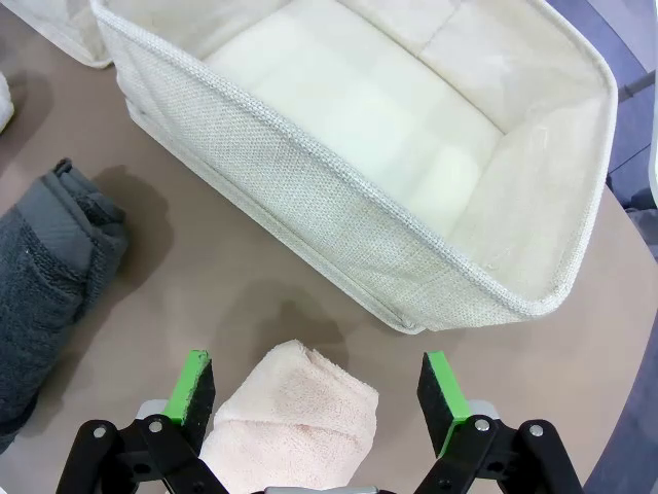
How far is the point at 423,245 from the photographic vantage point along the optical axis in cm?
14.5

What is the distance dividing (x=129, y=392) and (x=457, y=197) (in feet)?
0.911

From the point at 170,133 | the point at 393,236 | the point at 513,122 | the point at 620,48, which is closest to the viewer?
the point at 393,236

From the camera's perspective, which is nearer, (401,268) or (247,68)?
(401,268)

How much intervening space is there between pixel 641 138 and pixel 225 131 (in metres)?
2.087

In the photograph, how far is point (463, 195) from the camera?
0.278 metres

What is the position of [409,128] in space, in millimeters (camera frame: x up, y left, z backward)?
(99, -62, -276)

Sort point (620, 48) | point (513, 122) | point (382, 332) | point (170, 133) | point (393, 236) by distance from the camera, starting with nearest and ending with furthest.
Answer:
point (393, 236) < point (170, 133) < point (382, 332) < point (513, 122) < point (620, 48)

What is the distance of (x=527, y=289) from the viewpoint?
0.164 meters

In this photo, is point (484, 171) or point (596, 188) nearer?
point (596, 188)

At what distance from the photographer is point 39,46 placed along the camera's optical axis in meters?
0.225

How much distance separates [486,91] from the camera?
282 mm

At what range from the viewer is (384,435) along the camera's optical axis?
0.242 metres

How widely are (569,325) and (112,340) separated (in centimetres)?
36.8

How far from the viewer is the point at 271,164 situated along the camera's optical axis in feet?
0.515

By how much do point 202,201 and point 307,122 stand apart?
0.309 feet

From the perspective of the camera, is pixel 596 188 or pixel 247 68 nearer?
pixel 596 188

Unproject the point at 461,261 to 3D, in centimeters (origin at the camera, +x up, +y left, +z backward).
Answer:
(-0.3, -5.1, -13.8)

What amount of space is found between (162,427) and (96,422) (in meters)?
0.020

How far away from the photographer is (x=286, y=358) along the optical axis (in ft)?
0.663

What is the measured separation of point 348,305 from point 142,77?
185 mm

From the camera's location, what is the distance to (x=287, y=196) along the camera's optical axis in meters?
0.175

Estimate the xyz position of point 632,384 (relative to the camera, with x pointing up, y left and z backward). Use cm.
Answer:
(-14.8, -34.5, -30.4)
